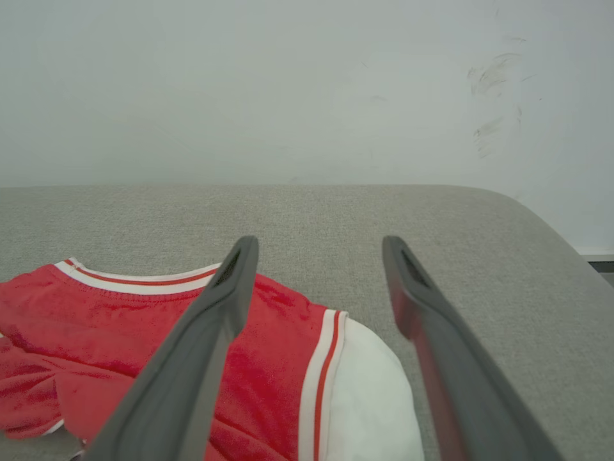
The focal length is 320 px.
From the viewpoint, the white wall @ <228, 83> is farther than the point at <25, 433> by approximately 35.2 cm.
Measured from the camera, the point at <298, 16> is 44.9 cm away.
Between the point at <579, 167> and the point at <275, 246>, the one that comes first in depth is the point at <275, 246>.
Between the point at <320, 301> and the white wall @ <228, 83>, the distance is 41.3 cm.
Compared with the point at <320, 301>, the point at <489, 107> is farther from the lens by 28.1 cm.
The depth at the point at <321, 221> is 33.5 cm.
Measured in 3D, the distance from the point at <321, 221> to the point at <579, 167> is 61.1 cm.
